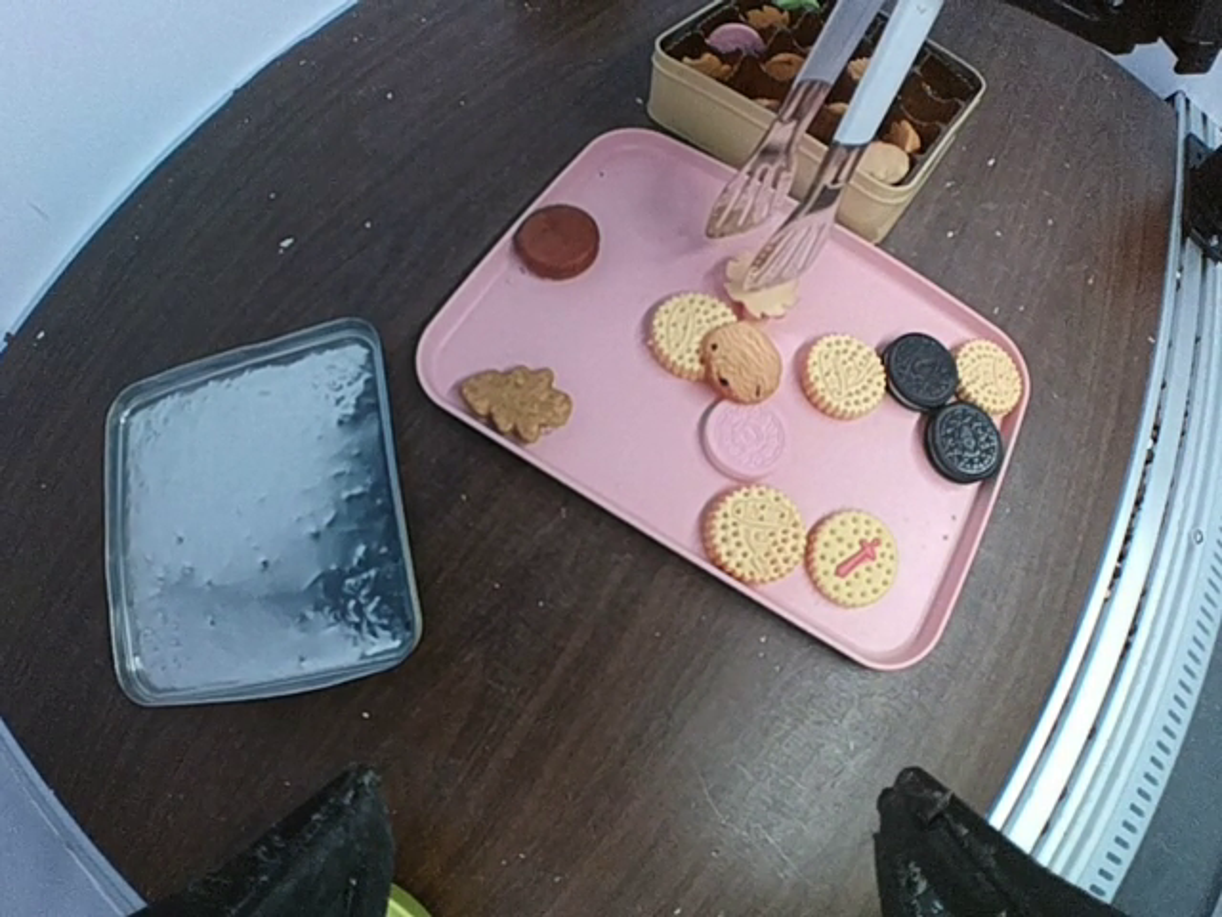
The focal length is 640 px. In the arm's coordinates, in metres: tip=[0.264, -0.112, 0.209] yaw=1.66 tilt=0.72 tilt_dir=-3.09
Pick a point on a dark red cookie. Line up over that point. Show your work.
Dark red cookie: at (558, 237)
Spot straight below the gripper: (619, 719)
Offset right in the picture ≈ -0.036 m
Offset up in the picture ≈ 0.245 m
Picture right, in the arm's axes = (cos(yaw), sin(yaw)) = (cos(1.66), sin(1.66)) = (-0.089, 0.996)
Picture up, in the arm's axes = (-sin(yaw), cos(yaw)) = (-0.996, -0.089)
Move = offset right × picture right + offset up × picture up = -0.036 × (-0.089, 0.996) + 0.245 × (-0.996, -0.089) = (-0.241, -0.058) m
New position = tip + move = (0.264, -0.112) + (-0.241, -0.058) = (0.023, -0.170) m
Distance to move = √((-0.241)² + (-0.058)²) = 0.248 m
Already lined up (within 0.02 m)? 0.248 ≥ 0.02, so no
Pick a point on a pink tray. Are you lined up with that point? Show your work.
Pink tray: at (631, 453)
Spot straight below the gripper: (619, 719)
Offset right in the picture ≈ 0.004 m
Offset up in the picture ≈ 0.127 m
Picture right, in the arm's axes = (cos(yaw), sin(yaw)) = (cos(1.66), sin(1.66)) = (-0.089, 0.996)
Picture up, in the arm's axes = (-sin(yaw), cos(yaw)) = (-0.996, -0.089)
Move = offset right × picture right + offset up × picture up = 0.004 × (-0.089, 0.996) + 0.127 × (-0.996, -0.089) = (-0.127, -0.007) m
New position = tip + move = (0.264, -0.112) + (-0.127, -0.007) = (0.137, -0.119) m
Distance to move = √((-0.127)² + (-0.007)²) = 0.127 m
Lined up (within 0.02 m)? 0.127 ≥ 0.02, so no
